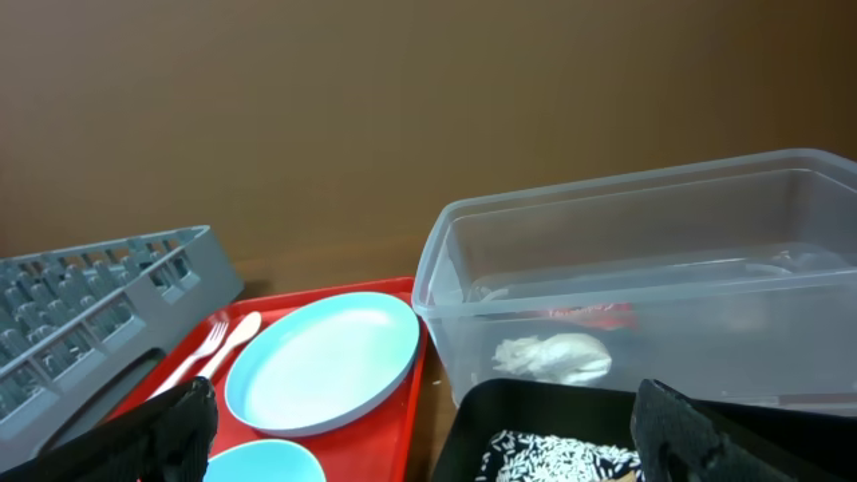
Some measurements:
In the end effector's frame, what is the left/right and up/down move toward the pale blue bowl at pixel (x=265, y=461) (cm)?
left: 10.3 cm, down: 17.5 cm
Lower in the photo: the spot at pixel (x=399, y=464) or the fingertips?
the spot at pixel (x=399, y=464)
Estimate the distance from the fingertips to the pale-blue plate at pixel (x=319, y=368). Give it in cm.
33.8 cm
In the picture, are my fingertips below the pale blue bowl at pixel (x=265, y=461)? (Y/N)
N
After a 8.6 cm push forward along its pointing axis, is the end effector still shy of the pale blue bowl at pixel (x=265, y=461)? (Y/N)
Y
